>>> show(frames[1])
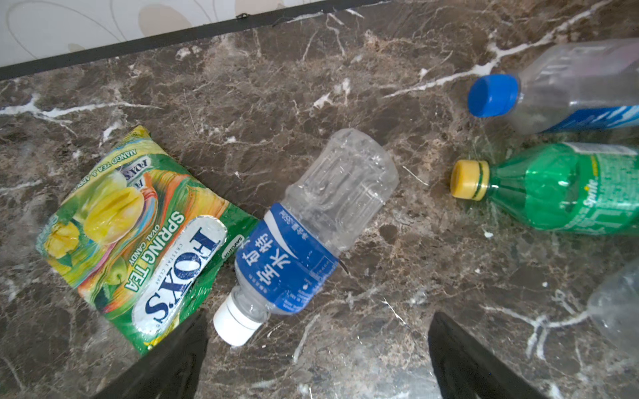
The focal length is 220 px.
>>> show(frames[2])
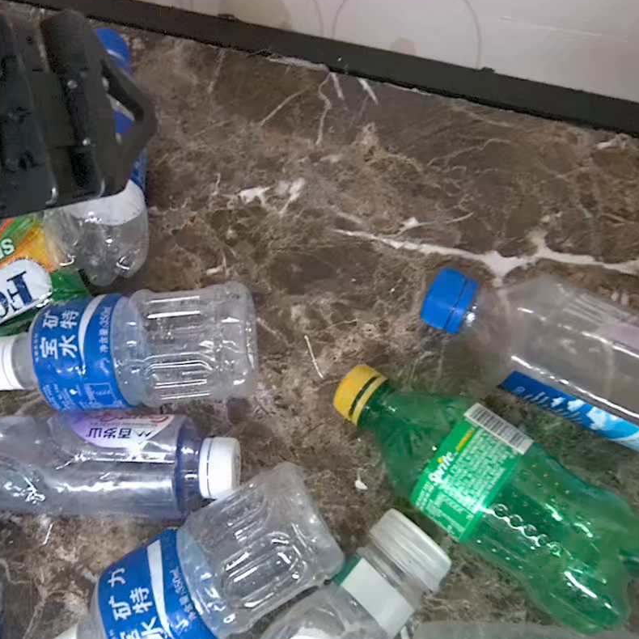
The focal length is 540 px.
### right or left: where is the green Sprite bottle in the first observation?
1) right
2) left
1

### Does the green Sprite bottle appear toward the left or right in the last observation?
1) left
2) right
2

